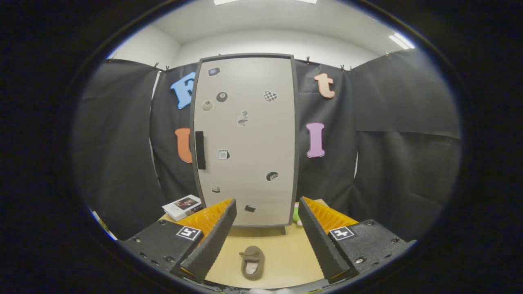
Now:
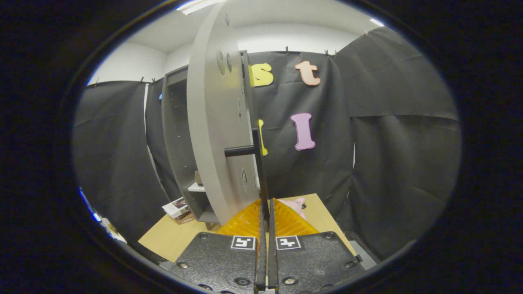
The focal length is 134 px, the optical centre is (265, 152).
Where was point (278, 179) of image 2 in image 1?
hidden
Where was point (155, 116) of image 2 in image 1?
[160, 108]
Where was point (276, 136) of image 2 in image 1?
hidden
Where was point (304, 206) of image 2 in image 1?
hidden
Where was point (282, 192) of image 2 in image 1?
hidden
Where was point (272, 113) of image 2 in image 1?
hidden
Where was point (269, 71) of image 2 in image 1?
hidden
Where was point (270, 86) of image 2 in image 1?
hidden
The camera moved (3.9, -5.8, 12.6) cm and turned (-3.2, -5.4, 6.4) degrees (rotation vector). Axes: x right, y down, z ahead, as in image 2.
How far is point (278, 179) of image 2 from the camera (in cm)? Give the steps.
Same point in image 1: hidden, so can't triangulate
Depth by eye: about 101.8 cm
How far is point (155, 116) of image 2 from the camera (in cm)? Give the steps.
Same point in image 1: (160, 108)
Lens distortion: too large to triangulate
Depth by eye: about 88.8 cm
